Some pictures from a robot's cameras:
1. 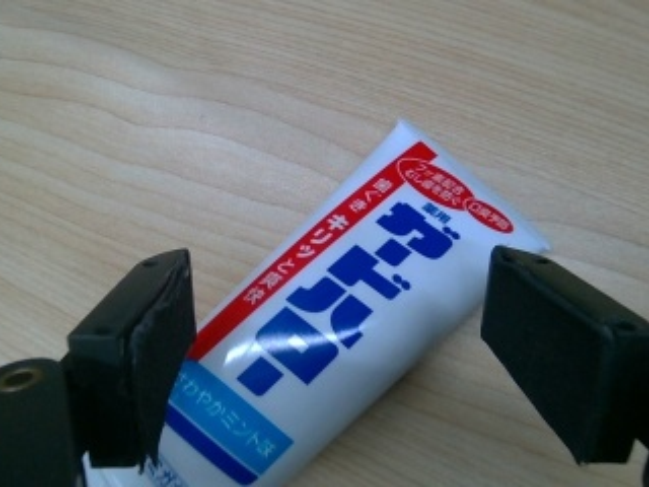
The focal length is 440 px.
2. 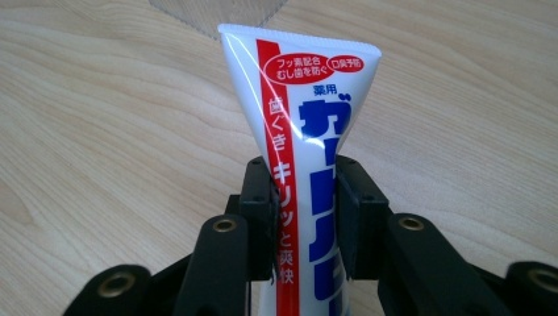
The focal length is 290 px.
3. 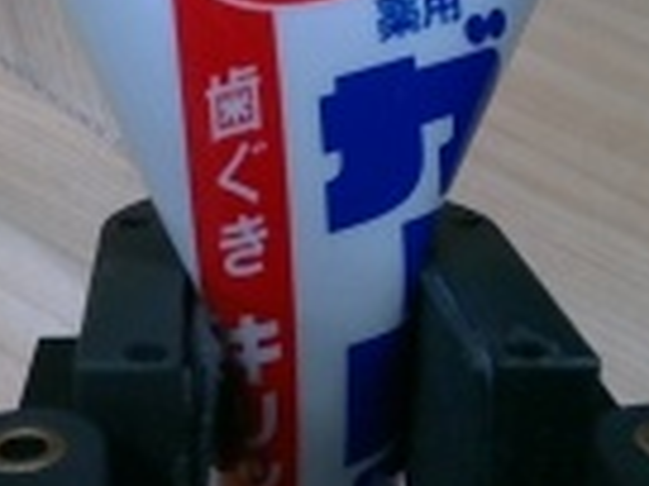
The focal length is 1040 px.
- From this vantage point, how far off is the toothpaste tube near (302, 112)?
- 3.0 in
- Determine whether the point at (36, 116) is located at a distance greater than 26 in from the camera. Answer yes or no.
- no
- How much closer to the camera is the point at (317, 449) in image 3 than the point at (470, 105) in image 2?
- 3.4 in
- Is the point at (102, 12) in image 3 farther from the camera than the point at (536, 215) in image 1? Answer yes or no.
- no
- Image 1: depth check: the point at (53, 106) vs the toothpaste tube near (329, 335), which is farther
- the point at (53, 106)
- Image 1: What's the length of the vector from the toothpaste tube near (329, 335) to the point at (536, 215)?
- 3.4 in
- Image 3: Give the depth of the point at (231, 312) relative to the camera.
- 3.3 in
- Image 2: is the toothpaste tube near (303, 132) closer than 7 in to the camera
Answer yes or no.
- yes
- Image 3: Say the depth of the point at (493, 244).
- 3.7 in
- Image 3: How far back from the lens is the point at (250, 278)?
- 3.3 in
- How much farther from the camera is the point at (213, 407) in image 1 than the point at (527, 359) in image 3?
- 0.9 in
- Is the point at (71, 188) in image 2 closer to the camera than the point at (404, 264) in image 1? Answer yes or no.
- no
